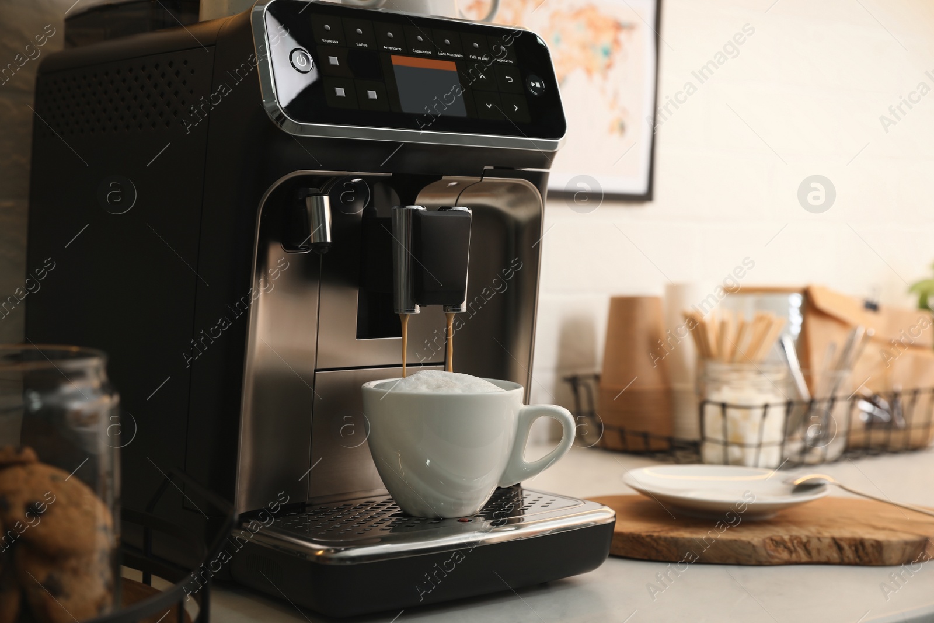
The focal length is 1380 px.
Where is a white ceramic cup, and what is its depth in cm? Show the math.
Location: (455, 444)
Endpoints: (371, 448), (572, 440)
Size in the image = √((572 − 371)² + (448 − 440)²) = 201 px
Actual size ≈ 11.5 cm
Distance = focal length × actual size / size in the image = 1380 × 11.5 / 201 = 79.0 cm
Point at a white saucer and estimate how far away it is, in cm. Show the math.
Location: (720, 490)
Endpoints: (623, 480), (826, 493)
Size in the image = √((826 − 623)² + (493 − 480)²) = 203 px
Actual size ≈ 14.5 cm
Distance = focal length × actual size / size in the image = 1380 × 14.5 / 203 = 98.6 cm
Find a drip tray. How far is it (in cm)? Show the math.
Location: (420, 534)
Endpoints: (234, 532), (613, 512)
Size in the image = √((613 − 234)² + (532 − 512)²) = 380 px
Actual size ≈ 21.3 cm
Distance = focal length × actual size / size in the image = 1380 × 21.3 / 380 = 77.4 cm
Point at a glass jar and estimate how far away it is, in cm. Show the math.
Location: (743, 413)
Endpoints: (743, 364), (743, 464)
Size in the image = 464 − 364 = 100 px
Actual size ≈ 8.6 cm
Distance = focal length × actual size / size in the image = 1380 × 8.6 / 100 = 118.7 cm
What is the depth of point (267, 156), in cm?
74.6
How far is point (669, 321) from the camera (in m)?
1.32
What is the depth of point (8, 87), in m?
0.94
